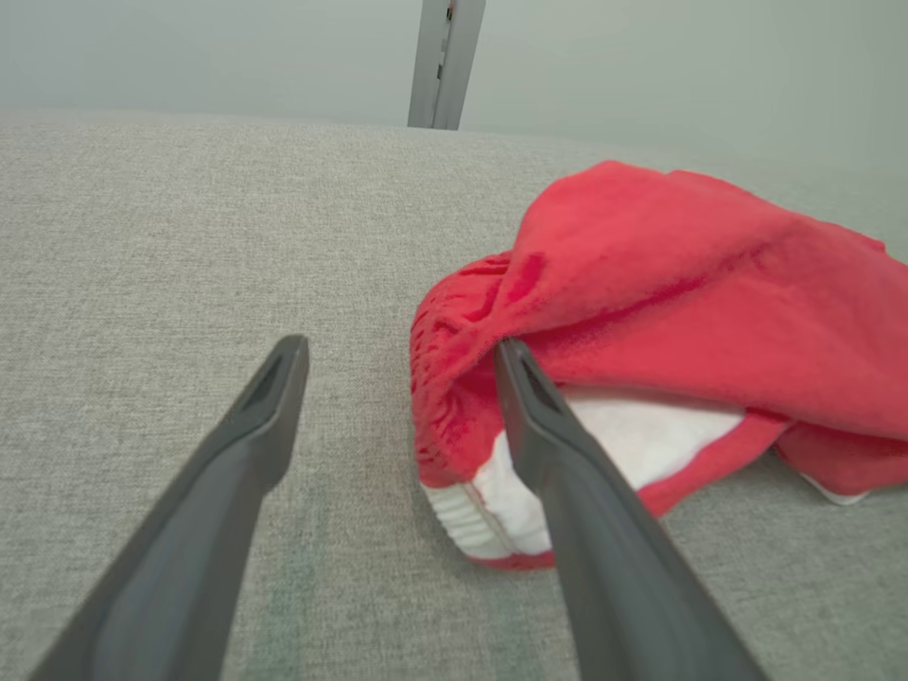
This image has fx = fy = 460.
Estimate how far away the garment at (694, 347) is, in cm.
13.8
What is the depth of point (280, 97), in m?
0.58
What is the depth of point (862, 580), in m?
0.14
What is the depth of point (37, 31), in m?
0.49
